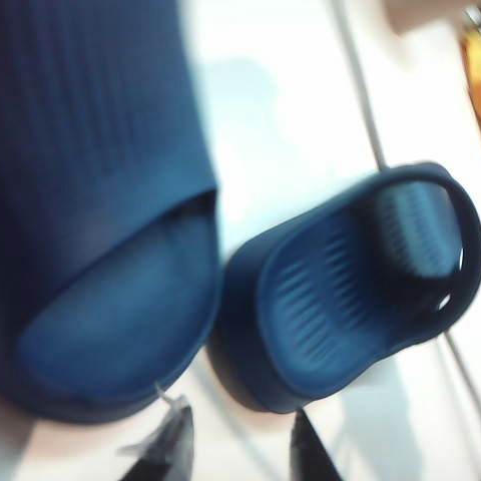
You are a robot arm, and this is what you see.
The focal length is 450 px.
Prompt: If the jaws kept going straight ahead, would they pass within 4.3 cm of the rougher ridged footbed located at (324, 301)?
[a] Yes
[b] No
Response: b

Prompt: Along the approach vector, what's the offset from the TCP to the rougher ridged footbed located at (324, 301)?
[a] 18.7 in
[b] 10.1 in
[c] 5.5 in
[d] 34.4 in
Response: c

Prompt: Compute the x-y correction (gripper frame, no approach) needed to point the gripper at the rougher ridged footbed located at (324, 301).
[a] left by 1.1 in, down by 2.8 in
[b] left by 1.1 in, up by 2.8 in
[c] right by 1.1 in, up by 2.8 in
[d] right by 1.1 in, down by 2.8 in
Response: d

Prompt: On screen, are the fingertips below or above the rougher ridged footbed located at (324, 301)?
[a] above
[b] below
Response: b

